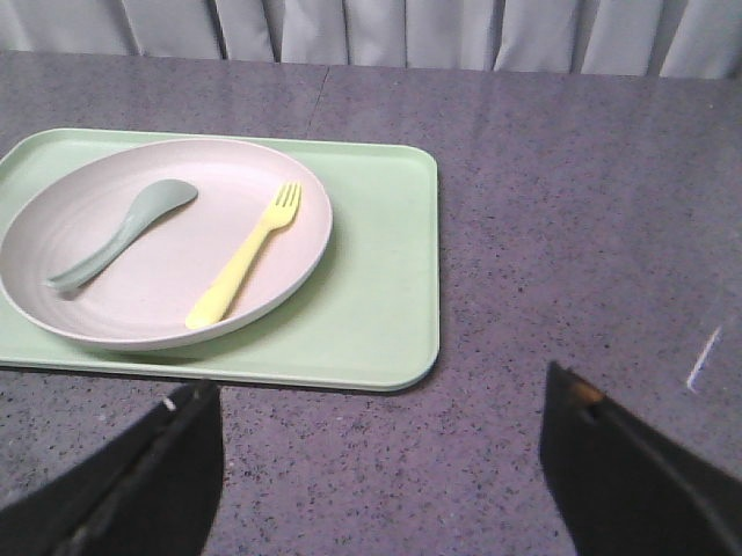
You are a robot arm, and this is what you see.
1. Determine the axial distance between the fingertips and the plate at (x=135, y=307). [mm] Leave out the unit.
254
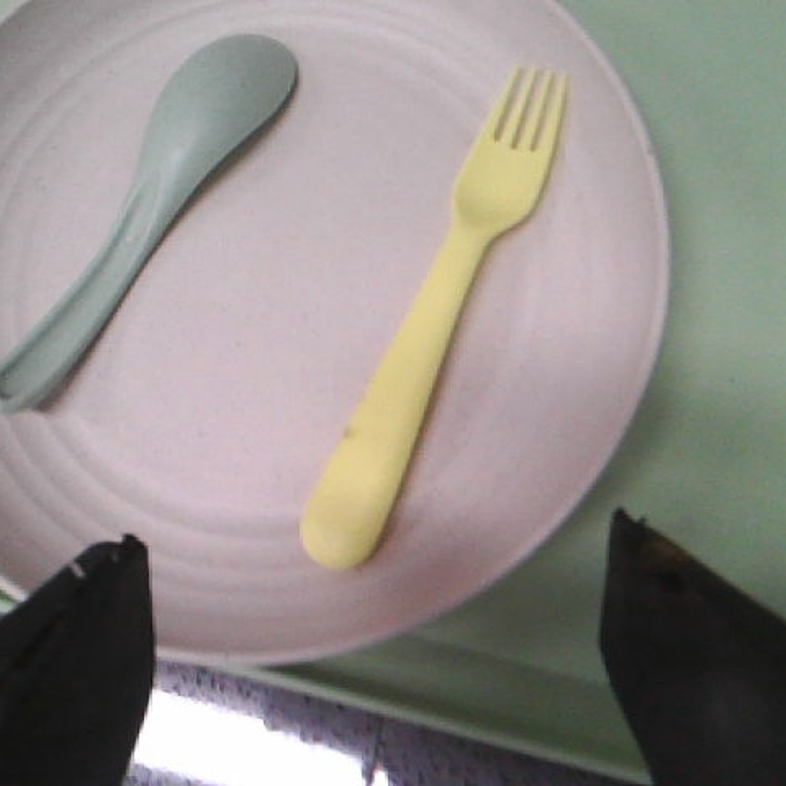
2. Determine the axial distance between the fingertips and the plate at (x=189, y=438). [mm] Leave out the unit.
120
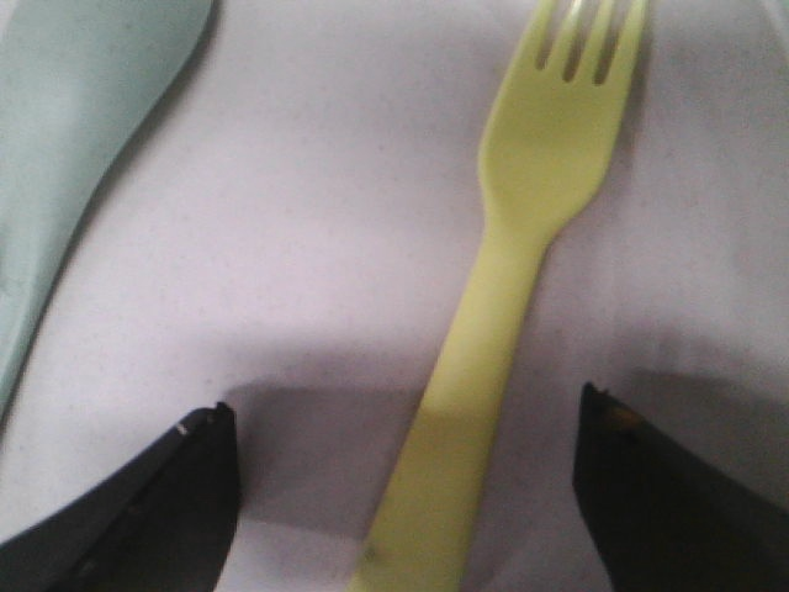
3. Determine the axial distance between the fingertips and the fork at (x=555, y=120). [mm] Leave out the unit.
30
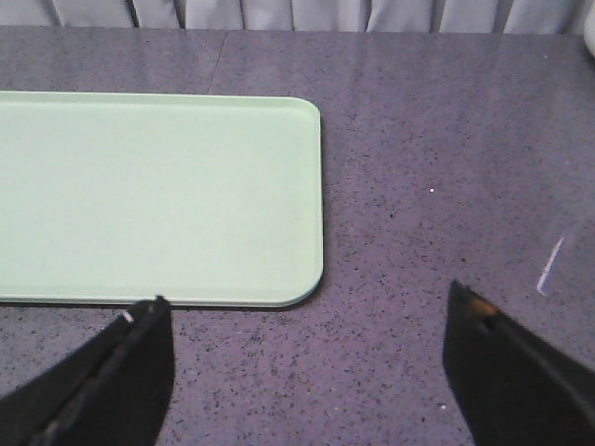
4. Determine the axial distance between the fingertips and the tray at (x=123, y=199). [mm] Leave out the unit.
292
